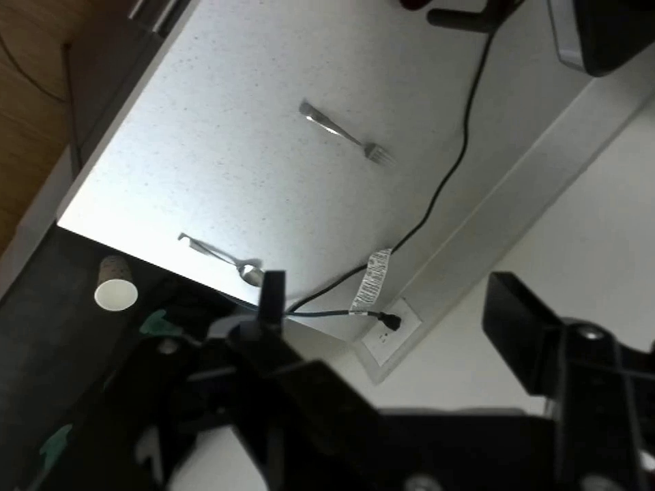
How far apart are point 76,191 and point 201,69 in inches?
8.89

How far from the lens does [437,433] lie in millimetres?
93

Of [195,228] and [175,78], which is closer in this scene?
[175,78]

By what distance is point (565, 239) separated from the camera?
0.86m

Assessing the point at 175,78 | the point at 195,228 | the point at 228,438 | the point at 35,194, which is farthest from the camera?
the point at 35,194

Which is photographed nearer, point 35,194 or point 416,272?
point 416,272

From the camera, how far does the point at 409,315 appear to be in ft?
3.24

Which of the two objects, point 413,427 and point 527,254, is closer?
point 413,427

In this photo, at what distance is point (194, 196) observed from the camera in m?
0.71

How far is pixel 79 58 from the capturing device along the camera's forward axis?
3.752 ft

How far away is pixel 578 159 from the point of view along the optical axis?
88.0 centimetres

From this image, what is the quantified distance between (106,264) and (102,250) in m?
0.04

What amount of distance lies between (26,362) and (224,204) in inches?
31.41

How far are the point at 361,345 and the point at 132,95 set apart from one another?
2.185 ft

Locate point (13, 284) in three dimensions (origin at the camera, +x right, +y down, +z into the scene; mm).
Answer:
(-690, 85, 1058)

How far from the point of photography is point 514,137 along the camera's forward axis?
0.91 meters

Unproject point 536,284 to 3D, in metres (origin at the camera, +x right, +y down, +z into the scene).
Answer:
(0.348, 0.066, 0.861)

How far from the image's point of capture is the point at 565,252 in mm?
848

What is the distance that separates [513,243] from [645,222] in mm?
195

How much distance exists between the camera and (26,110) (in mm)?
1356

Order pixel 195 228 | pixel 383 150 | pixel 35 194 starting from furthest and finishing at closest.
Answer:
pixel 35 194
pixel 383 150
pixel 195 228

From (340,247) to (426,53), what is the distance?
0.34 meters

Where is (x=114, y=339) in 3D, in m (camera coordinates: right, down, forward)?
(-0.539, 0.237, 1.230)
